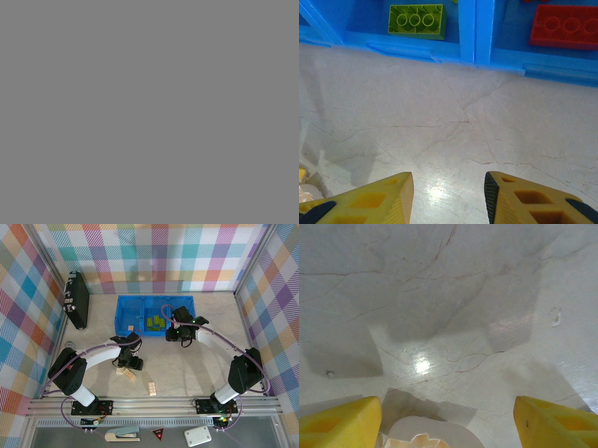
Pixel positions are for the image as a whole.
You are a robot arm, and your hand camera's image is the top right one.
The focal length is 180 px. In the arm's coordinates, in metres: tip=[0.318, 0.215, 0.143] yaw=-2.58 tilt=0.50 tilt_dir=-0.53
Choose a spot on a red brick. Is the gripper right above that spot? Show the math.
Red brick: at (566, 27)
Spot straight below the gripper: (475, 139)
Offset right in the image ≈ 0.087 m
Offset up in the image ≈ 0.110 m
Image right, in the arm's axes = (cos(yaw), sin(yaw)) = (cos(-2.58), sin(-2.58)) = (-0.846, -0.533)
Image up, in the arm's axes = (-sin(yaw), cos(yaw)) = (0.533, -0.846)
Move = offset right · image right + offset up · image up = 0.087 · (-0.846, -0.533) + 0.110 · (0.533, -0.846) = (-0.015, -0.139) m
New position = tip + move = (0.318, 0.215) + (-0.015, -0.139) = (0.303, 0.076) m
Length of the move = √((-0.015)² + (-0.139)²) = 0.140 m
Lined up (within 0.02 m)? 0.140 ≥ 0.02, so no
